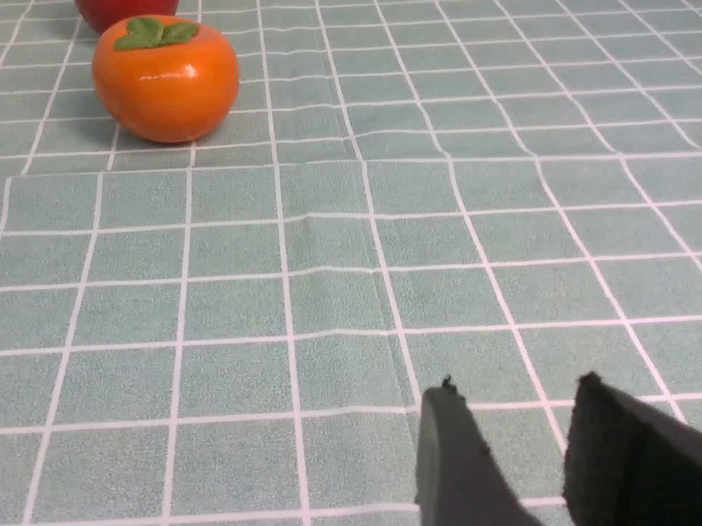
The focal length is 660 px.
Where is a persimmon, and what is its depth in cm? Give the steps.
Pixel: (165, 77)
Edges: (93, 78), (238, 78)
Size in pixels = 238 - 93 = 145 px
Actual size ≈ 8.2 cm
Depth = focal length · actual size / size in pixels = 660 · 8.2 / 145 = 37.3 cm
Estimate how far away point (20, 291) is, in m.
0.31
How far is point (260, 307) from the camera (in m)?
0.30
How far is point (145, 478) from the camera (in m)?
0.24
